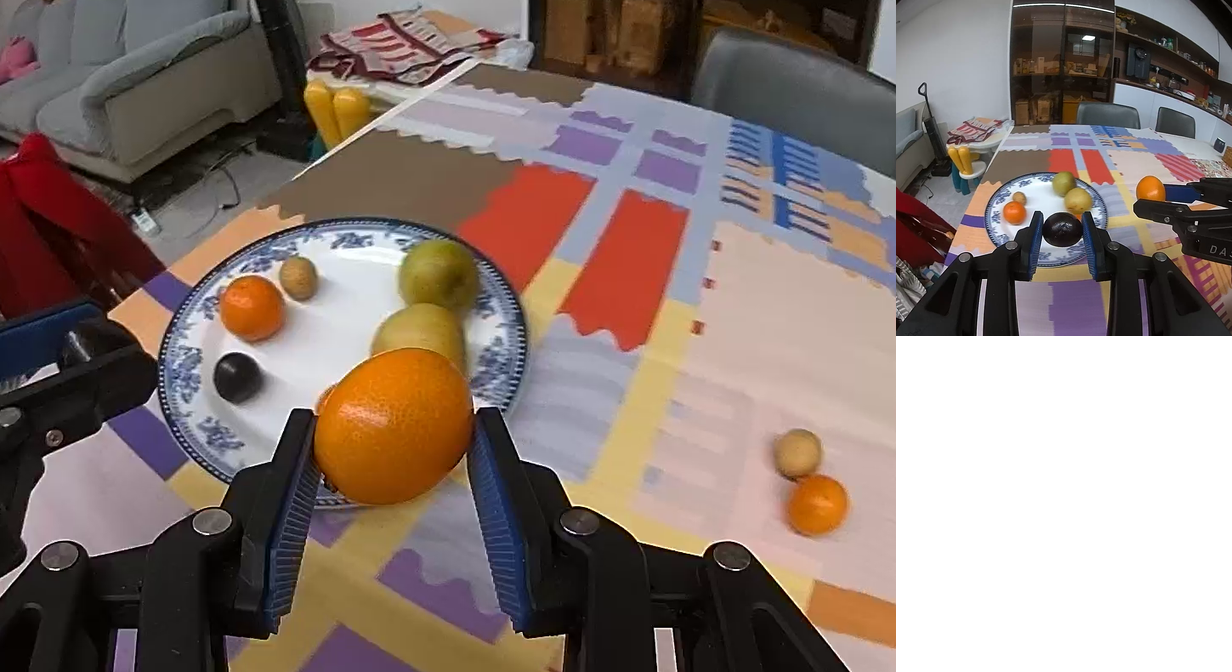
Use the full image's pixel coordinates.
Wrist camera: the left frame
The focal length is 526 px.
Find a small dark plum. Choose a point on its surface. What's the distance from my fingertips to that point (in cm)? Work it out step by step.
Where the fingertips would meet: at (398, 428), depth ≈ 12.9 cm
Small dark plum: at (237, 377), depth ≈ 27.1 cm
Forward = object depth - fingertip depth = 27.1 - 12.9 = 14.2 cm
Right of the fingertips ≈ -8.5 cm
Down from the fingertips ≈ 1.5 cm
Total distance = √(forward² + right² + down²) = √(14.2² + (-8.5)² + 1.5²) = 16.6 cm
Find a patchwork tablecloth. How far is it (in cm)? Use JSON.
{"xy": [794, 327], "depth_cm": 28.3}
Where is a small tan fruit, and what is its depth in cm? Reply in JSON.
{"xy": [798, 452], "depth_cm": 19.9}
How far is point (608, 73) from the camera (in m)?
1.218
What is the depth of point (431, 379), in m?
0.107
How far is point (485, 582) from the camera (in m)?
0.200
